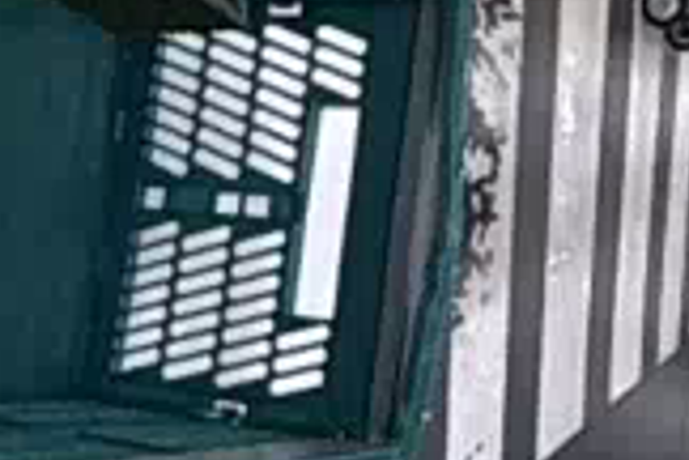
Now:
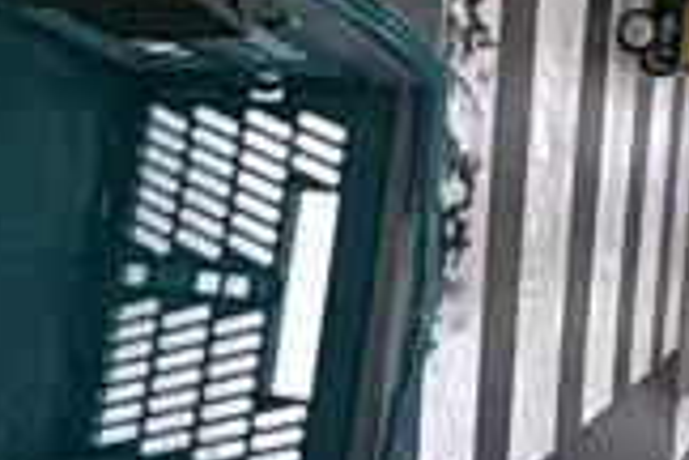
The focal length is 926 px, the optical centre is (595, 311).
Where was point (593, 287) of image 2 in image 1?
[620, 263]
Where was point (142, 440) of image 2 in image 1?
[164, 364]
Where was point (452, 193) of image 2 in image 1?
[478, 167]
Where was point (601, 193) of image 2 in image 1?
[628, 168]
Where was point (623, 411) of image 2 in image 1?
[651, 388]
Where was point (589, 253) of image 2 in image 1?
[616, 228]
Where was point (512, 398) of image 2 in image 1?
[540, 373]
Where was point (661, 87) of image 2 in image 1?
[687, 61]
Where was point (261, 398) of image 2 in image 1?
[283, 319]
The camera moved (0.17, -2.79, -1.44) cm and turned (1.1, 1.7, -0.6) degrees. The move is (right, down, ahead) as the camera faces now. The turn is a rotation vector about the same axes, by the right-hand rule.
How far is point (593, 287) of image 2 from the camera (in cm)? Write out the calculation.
Match in image 1: (620, 263)
Lens distortion: small
With the camera's turn undone = (620, 263) rotated by (-1.1, -1.7, 0.6) degrees = (593, 281)
Shift in y = 281 − 287 = -6 px, too small to triangulate
Depth by eye ≈ 416.6 cm
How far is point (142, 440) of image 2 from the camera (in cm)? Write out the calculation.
Match in image 1: (164, 364)
Lens distortion: small
With the camera's turn undone = (164, 364) rotated by (-1.1, -1.7, 0.6) degrees = (129, 378)
Shift in y = 378 − 440 = -62 px
Pixels from centre = 378 − 311 = 67 px
Depth = (focal length × move down − pixels from centre × move ahead) ÷ shift = (926 × (-2.79) − 67 × (-1.44)) ÷ (-62) = (-2583.54 − (-96.48)) ÷ (-62) = -2487.06 ÷ (-62) = 40.1 cm
